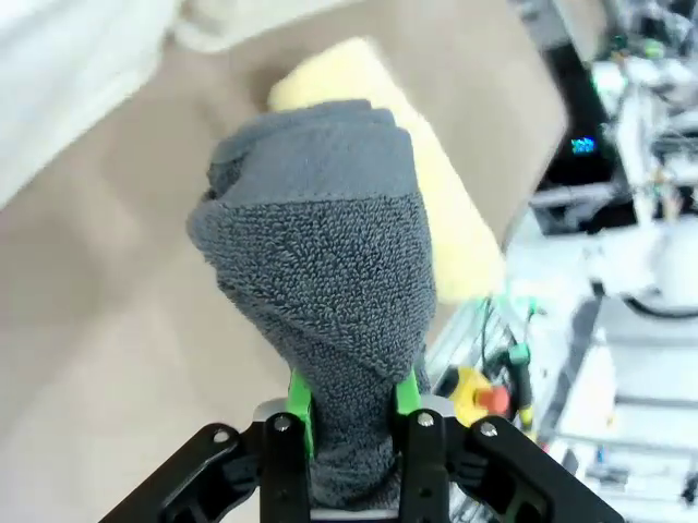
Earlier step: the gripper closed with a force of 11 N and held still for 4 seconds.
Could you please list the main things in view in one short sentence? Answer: In view are a gripper holding a grey towel, a yellow folded cloth, some white fabric, a tan tabletop and a cluttered background with equipment.
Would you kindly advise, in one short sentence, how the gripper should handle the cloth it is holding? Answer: Keep a firm grip on the bunched end and lower it gently so the folds stay in place.
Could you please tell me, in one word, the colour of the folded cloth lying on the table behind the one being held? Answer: Yellow
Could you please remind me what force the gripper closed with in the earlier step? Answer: It was 11 N.
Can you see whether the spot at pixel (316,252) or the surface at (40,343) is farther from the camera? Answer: surface at (40,343)
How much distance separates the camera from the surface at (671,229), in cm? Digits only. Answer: 45.7
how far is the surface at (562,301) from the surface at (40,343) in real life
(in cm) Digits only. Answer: 74.3
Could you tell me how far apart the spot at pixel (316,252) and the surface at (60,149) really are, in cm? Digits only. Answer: 20.0
